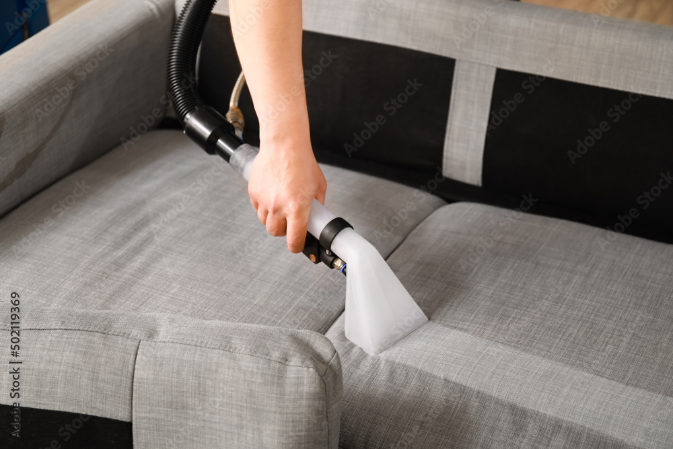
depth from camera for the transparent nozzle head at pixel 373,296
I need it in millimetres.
984 millimetres.

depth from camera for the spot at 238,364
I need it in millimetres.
783 millimetres.

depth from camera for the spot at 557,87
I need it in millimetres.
1156 millimetres.

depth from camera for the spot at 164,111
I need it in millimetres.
1402 millimetres.

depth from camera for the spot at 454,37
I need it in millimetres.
1191 millimetres.

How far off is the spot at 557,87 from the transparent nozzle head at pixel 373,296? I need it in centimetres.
36.8 centimetres.

